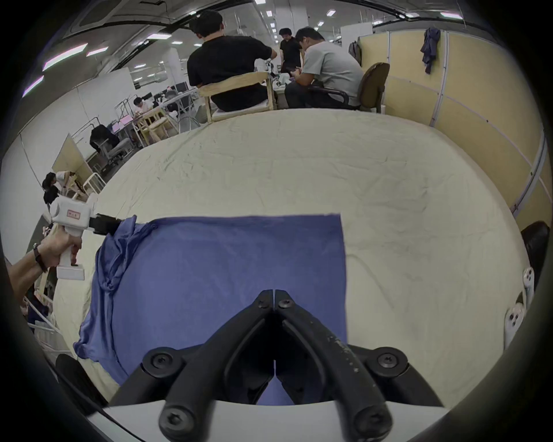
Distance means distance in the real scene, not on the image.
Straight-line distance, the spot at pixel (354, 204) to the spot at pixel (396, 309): 0.188 m.
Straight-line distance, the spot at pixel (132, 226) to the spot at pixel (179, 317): 0.251 m.
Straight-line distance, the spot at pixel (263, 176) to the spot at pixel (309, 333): 0.330 m.
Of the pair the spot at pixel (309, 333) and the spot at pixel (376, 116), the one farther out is the spot at pixel (376, 116).
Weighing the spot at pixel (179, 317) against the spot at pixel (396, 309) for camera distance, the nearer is the spot at pixel (396, 309).
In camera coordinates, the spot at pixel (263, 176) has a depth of 0.352 m.
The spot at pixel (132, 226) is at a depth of 0.283 m.
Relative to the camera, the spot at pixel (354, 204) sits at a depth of 0.272 m.
